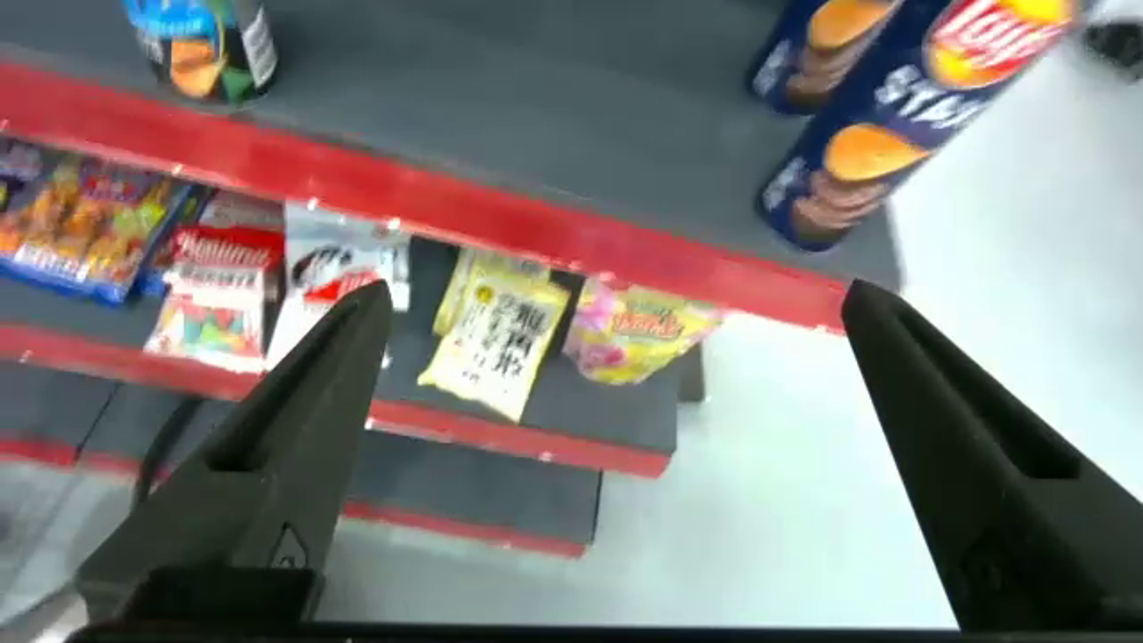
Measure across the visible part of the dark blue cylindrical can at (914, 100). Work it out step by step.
Real size ~ 6.1 cm
Edges: (869, 52), (950, 138)
Apparent size = sqrt((950 - 869)**2 + (138 - 52)**2) = 118 px
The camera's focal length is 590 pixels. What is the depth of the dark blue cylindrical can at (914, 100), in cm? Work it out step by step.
Depth = focal length * real size / apparent size = 590 * 6.1 / 118 = 30.5 cm
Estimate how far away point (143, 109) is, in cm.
32.9
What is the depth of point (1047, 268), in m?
1.96
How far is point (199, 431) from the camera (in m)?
1.01
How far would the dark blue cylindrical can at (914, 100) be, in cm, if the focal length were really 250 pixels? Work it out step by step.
Depth = focal length * real size / apparent size = 250 * 6.1 / 118 = 12.9 cm
